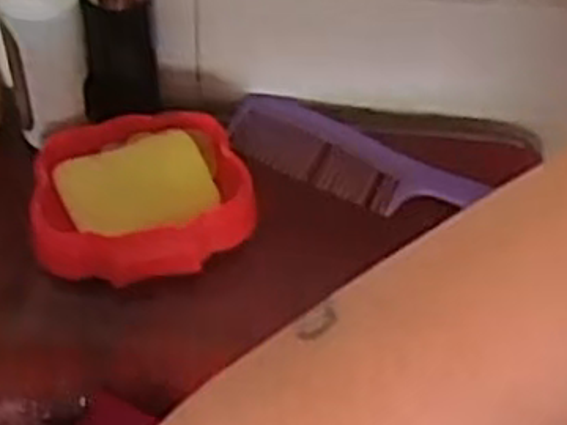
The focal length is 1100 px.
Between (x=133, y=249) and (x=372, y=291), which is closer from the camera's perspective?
(x=372, y=291)

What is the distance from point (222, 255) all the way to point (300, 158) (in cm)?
8.1

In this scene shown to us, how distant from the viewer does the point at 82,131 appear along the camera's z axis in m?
0.599

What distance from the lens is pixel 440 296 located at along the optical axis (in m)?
0.321

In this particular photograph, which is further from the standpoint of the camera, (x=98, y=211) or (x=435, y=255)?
(x=98, y=211)

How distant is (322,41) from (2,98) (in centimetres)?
18.5

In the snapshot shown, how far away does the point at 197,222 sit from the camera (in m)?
0.576

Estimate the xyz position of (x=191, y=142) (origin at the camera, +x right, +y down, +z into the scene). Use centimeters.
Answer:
(-5.1, -3.9, 60.6)

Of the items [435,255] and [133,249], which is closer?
[435,255]

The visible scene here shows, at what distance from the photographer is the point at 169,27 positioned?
2.003 ft

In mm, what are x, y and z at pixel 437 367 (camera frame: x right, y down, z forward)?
(42, 43, 309)

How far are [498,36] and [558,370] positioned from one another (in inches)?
12.81

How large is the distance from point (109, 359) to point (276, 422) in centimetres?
29.4

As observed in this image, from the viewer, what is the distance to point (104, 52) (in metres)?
0.612

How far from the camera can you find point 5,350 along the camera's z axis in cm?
58.0

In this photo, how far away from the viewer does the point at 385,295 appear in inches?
12.85

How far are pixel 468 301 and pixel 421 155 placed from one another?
0.331 metres

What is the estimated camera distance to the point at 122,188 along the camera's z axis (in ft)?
1.977

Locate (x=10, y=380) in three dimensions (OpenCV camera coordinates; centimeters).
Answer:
(-14.5, 8.9, 58.0)

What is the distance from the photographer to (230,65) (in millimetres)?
634

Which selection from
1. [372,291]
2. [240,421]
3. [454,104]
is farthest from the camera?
[454,104]

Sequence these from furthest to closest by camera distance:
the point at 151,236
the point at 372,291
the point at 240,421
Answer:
the point at 151,236 > the point at 372,291 > the point at 240,421

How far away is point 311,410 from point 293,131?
13.97 inches
